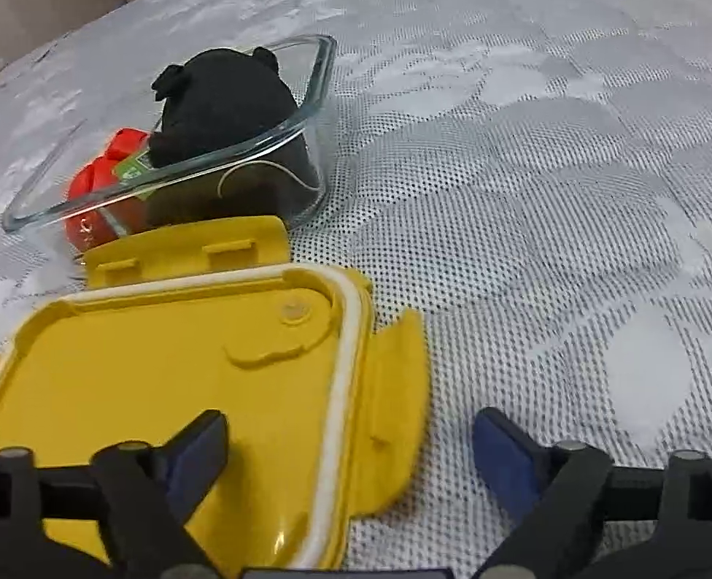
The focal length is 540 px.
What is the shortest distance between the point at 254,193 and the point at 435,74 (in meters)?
0.167

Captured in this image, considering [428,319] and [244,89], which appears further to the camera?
[244,89]

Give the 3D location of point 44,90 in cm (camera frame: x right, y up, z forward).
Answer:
(-49.8, 32.0, 72.8)

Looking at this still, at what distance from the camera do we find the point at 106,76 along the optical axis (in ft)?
2.043

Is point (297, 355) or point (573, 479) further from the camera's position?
point (297, 355)

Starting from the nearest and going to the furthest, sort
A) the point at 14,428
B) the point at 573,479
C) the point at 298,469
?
the point at 573,479 < the point at 298,469 < the point at 14,428

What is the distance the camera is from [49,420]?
19.7 cm

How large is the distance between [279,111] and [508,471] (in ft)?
0.609

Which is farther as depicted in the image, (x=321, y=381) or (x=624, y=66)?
(x=624, y=66)

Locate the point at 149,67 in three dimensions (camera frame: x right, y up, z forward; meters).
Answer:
(-0.243, 0.263, 0.572)

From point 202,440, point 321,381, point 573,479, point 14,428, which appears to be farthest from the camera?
point 14,428

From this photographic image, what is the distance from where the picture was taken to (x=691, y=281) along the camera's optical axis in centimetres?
16.6

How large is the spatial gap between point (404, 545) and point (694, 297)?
0.409 feet

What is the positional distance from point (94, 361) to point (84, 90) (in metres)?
0.548

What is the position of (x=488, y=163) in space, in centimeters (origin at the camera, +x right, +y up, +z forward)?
(6.2, 5.9, 24.7)

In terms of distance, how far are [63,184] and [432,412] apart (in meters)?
0.265

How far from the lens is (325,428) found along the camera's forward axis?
16.0cm

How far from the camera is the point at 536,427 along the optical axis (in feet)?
0.483

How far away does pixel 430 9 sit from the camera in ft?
1.440

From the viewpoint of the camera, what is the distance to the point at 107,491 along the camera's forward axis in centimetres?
7.6

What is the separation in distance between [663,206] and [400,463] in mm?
150

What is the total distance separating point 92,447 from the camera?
182 mm

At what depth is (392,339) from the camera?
17.5cm
